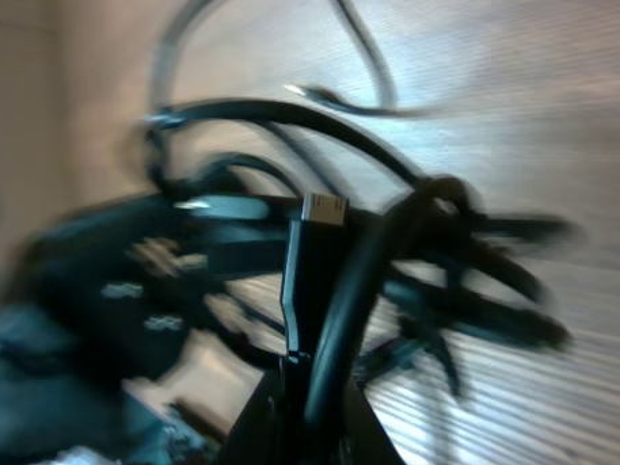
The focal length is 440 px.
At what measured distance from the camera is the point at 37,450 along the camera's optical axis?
15.1 cm

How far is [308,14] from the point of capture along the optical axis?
0.348m

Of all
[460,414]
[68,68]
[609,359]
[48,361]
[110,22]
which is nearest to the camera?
[48,361]

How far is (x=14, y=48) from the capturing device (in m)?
0.805

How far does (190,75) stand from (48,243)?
37.4 centimetres

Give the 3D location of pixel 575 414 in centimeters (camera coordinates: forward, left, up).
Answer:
(24.4, -15.0, -10.2)

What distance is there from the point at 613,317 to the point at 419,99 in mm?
168

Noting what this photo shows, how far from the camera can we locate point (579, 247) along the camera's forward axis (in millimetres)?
231

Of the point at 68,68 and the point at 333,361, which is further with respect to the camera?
the point at 68,68

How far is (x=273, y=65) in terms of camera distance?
1.272ft

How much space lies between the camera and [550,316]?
0.246 meters

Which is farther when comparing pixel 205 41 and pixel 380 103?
pixel 205 41

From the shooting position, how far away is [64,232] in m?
0.166

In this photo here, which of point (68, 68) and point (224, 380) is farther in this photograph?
point (68, 68)

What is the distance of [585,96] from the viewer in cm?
21.9

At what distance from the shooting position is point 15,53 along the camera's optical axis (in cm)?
80.8

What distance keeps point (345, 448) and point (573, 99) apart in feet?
0.751

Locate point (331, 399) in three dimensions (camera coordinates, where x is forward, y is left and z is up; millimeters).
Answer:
(79, -4, -30)

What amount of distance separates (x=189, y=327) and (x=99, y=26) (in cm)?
65.9

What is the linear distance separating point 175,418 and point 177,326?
50.6 cm

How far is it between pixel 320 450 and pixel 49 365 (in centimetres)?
11.5

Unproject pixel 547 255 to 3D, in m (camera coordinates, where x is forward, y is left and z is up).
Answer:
(0.243, -0.132, -0.013)

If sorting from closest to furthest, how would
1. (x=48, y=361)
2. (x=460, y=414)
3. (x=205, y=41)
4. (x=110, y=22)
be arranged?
(x=48, y=361), (x=460, y=414), (x=205, y=41), (x=110, y=22)
